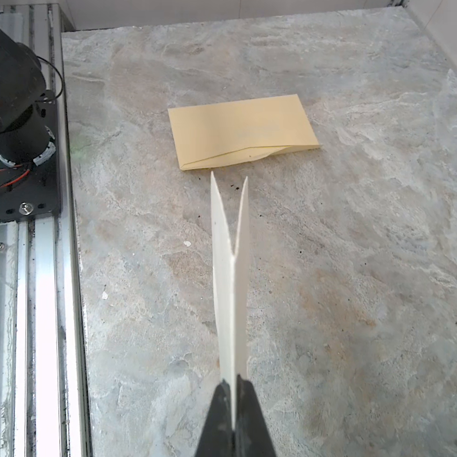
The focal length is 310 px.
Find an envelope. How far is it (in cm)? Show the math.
Location: (232, 133)
Endpoints: (174, 140), (309, 124)
Apparent size = √((309 - 174)² + (140 - 124)²) = 136 px
True size ≈ 21.8 cm
Distance = focal length · true size / apparent size = 310 · 21.8 / 136 = 49.7 cm
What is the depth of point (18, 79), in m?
0.319
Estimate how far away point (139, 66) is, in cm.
52.6
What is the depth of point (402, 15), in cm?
68.0
